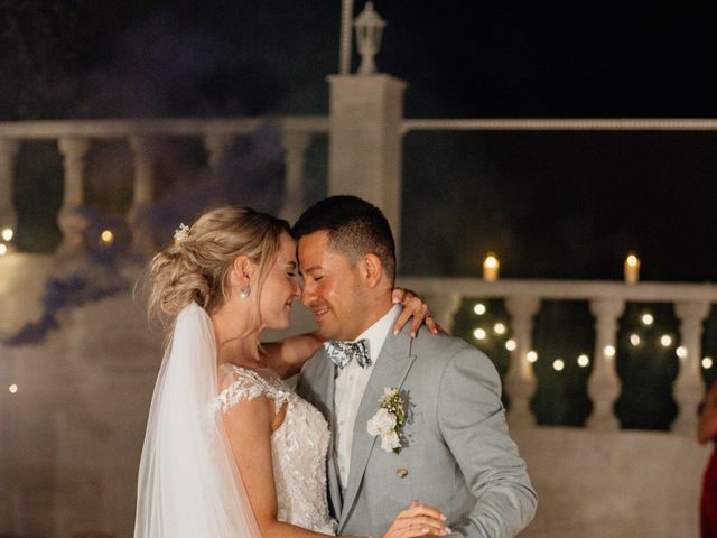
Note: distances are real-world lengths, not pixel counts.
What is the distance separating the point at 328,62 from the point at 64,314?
2447mm

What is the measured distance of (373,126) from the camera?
510cm

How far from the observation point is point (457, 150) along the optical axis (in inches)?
285

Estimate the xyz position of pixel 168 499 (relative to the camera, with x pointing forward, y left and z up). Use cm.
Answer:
(274, 45, -55)

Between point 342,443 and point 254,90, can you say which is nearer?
point 342,443

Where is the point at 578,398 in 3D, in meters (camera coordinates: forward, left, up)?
(6.35, -1.22, -0.71)

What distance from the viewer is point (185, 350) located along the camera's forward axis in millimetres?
2701

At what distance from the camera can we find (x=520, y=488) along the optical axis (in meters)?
2.61

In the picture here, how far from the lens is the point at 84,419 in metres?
5.45

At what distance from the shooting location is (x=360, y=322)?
9.72 feet

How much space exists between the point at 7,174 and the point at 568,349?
319cm

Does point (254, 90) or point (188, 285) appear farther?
point (254, 90)

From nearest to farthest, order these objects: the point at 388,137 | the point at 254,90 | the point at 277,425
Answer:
the point at 277,425, the point at 388,137, the point at 254,90

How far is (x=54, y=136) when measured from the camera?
5.47 meters

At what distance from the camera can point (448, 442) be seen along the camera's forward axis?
2.73 m

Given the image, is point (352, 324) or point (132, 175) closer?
point (352, 324)

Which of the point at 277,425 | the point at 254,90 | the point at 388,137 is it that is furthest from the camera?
the point at 254,90

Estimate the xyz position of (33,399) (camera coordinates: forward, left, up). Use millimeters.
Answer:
(5488, 1554, -623)

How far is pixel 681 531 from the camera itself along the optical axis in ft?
16.5

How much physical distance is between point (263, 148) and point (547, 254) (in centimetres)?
241

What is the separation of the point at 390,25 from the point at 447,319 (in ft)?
8.66

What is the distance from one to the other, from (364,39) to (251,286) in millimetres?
2646

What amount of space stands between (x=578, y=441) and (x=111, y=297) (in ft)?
7.39
